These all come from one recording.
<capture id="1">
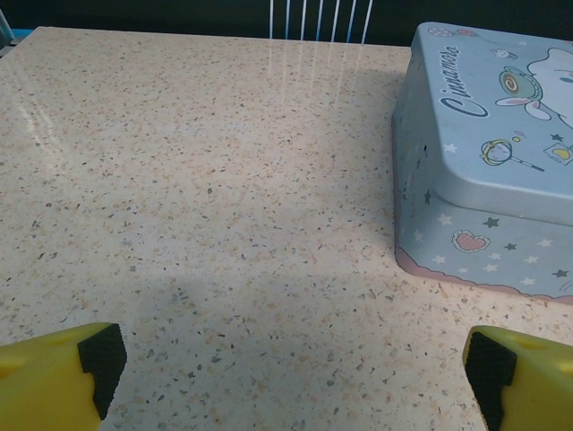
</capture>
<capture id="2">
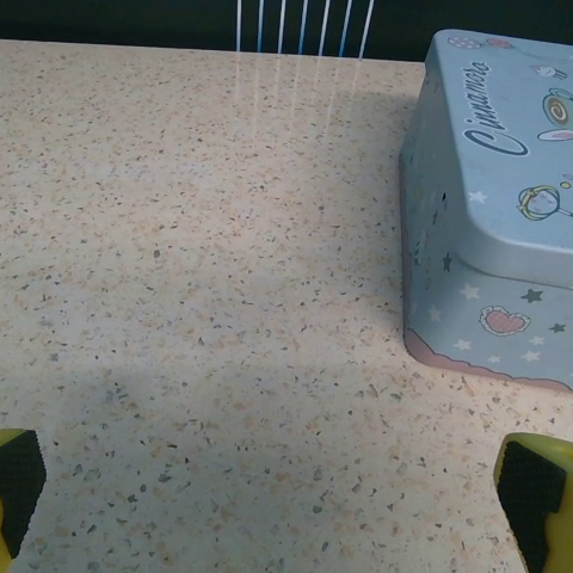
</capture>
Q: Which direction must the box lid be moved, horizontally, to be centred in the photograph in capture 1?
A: Left.
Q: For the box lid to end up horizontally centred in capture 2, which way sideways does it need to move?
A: Left.
